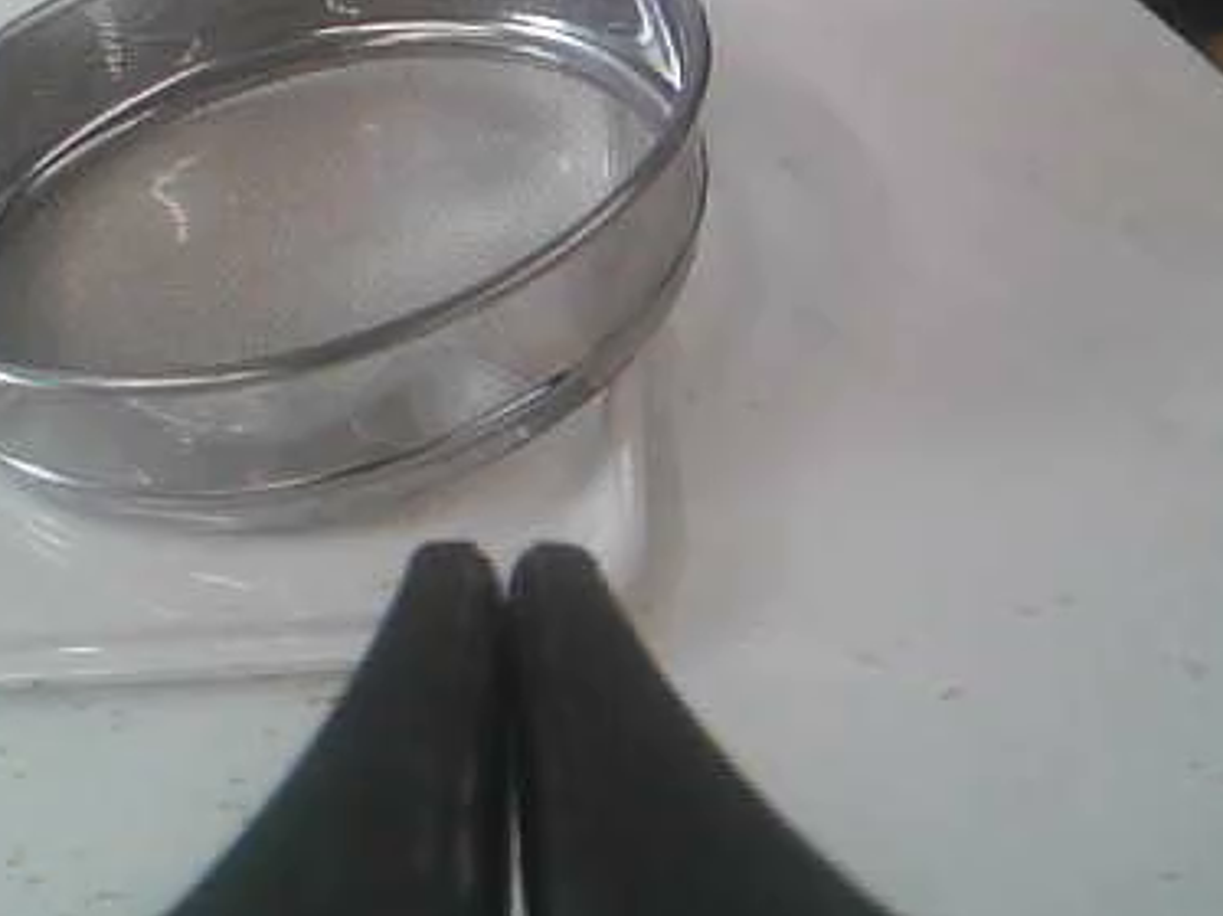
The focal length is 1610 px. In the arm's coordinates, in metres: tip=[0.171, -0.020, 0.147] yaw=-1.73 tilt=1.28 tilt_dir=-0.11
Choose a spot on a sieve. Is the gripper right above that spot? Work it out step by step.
Sieve: pixel (289, 194)
Where the gripper would land: below the image
Error right in the image ≈ -0.070 m
Error up in the image ≈ 0.289 m
Image right, in the arm's axes = (cos(yaw), sin(yaw)) = (cos(-1.73), sin(-1.73)) = (-0.159, -0.987)
Image up, in the arm's axes = (-sin(yaw), cos(yaw)) = (0.987, -0.159)
Move = error right × image right + error up × image up = -0.070 × (-0.159, -0.987) + 0.289 × (0.987, -0.159) = (0.296, 0.023) m
Goal = tip + move = (0.171, -0.020) + (0.296, 0.023) = (0.467, 0.003) m
Length of the move = √(0.296² + 0.023²) = 0.297 m
Lined up (within 0.02 m)? 0.297 ≥ 0.02, so no
